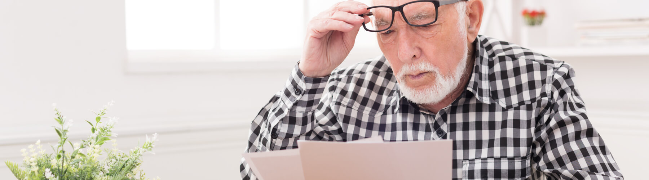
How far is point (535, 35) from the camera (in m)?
2.293
